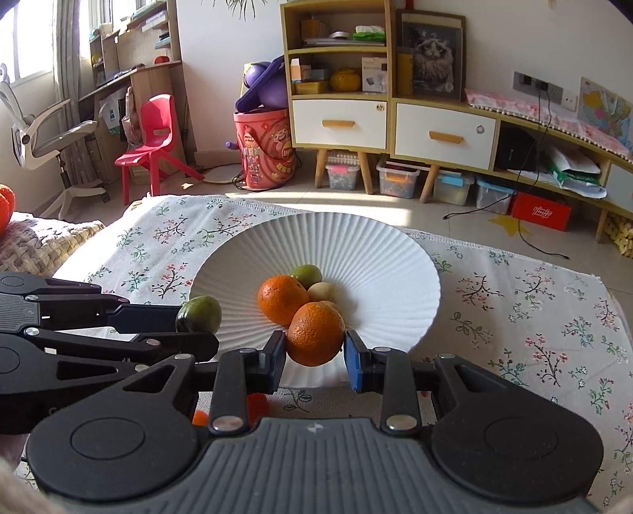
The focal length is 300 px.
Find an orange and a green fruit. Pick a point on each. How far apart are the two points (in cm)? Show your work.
Orange: at (315, 332), depth ≈ 13.3 cm
Green fruit: at (198, 314), depth ≈ 16.6 cm
Gap across the image ≈ 7.0 cm
Depth gap = 16.6 - 13.3 = 3.3 cm
Total distance = √(gap across the image² + depth gap²) = √(7.0² + 3.3²) = 7.7 cm
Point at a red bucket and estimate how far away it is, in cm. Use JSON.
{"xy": [267, 150], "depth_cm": 115.2}
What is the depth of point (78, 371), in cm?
7.9
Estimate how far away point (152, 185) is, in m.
1.135
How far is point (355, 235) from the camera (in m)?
0.299
